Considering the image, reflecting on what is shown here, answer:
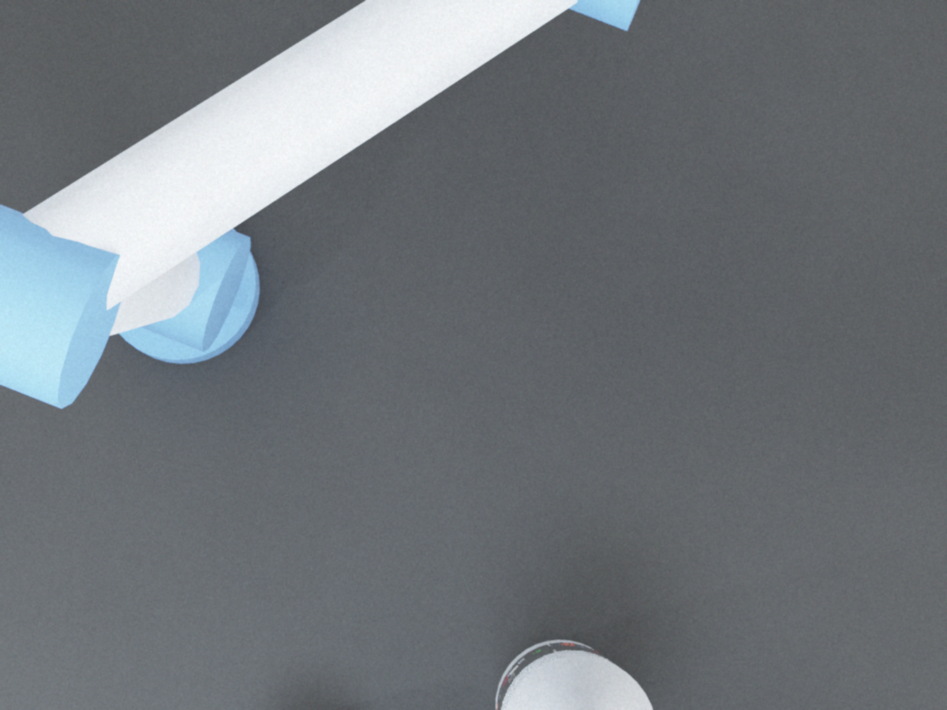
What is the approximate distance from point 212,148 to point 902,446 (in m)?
0.612

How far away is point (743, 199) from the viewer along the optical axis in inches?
56.11

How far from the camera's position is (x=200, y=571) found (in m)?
1.398

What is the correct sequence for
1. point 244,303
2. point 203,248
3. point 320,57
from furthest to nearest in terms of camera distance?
point 244,303 → point 203,248 → point 320,57

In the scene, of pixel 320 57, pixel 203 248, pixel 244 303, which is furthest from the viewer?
pixel 244 303

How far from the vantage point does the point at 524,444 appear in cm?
140.8

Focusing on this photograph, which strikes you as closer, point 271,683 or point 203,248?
point 203,248

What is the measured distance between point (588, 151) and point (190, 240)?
489 millimetres

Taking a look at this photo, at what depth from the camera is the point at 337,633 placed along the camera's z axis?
4.575 ft

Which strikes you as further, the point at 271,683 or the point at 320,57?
the point at 271,683

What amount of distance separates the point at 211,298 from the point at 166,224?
0.300 m

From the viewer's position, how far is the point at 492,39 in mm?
1069

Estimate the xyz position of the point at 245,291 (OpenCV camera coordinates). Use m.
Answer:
(-0.154, -0.043, 1.382)

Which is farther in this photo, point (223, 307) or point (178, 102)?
point (178, 102)

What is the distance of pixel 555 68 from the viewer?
1.434m

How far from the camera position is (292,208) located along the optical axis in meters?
1.423

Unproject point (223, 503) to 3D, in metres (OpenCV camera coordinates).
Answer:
(-0.171, 0.102, 1.403)

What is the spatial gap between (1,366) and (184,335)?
34.9 cm

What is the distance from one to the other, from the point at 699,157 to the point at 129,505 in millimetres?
462

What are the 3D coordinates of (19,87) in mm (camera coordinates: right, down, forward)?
(-317, -187, 1431)

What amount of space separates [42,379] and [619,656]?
1.859ft

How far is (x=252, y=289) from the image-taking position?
138.5 cm

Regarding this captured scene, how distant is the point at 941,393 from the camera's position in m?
1.412
